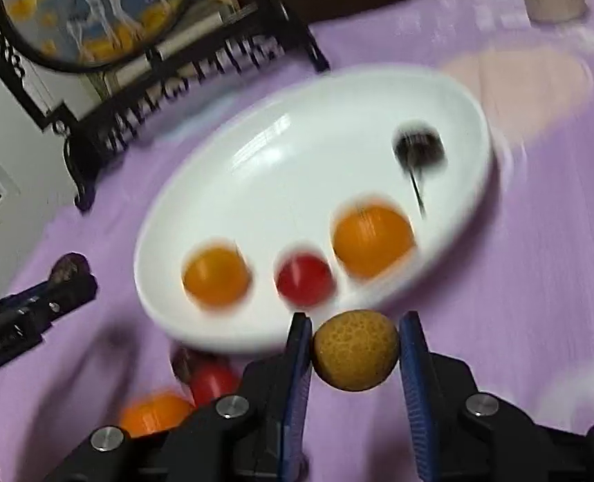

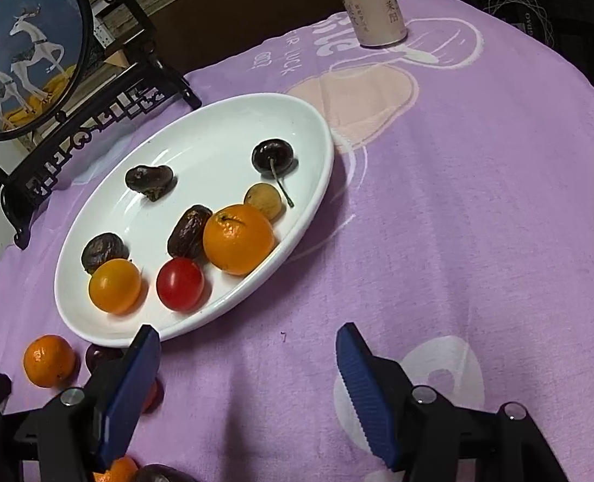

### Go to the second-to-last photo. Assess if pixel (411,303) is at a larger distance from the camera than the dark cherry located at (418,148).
no

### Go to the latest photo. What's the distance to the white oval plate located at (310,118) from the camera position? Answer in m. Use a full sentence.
The range from the camera to the white oval plate located at (310,118) is 0.240 meters.

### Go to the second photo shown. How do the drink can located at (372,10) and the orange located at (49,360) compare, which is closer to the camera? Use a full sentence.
The nearer to the camera, of the drink can located at (372,10) and the orange located at (49,360), is the orange.

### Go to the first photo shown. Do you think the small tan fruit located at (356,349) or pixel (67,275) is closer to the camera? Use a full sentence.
Comparing how far the small tan fruit located at (356,349) and pixel (67,275) are from the camera, the nearer is the small tan fruit located at (356,349).

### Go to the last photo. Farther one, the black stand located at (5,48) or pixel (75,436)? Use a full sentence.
Of the black stand located at (5,48) and pixel (75,436), the one farther from the camera is the black stand located at (5,48).

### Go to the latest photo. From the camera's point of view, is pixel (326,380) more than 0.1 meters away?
yes

